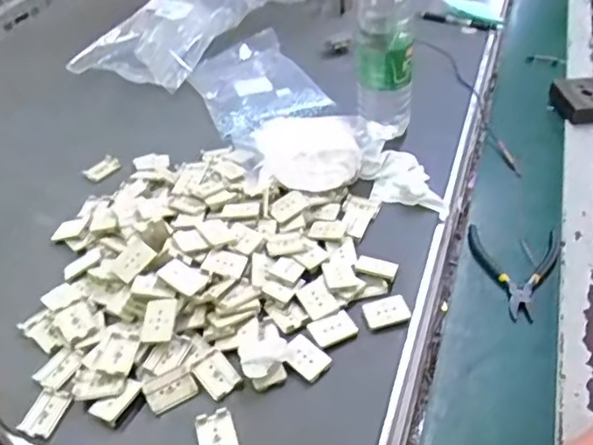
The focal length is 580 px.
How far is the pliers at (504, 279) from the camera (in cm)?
59.4
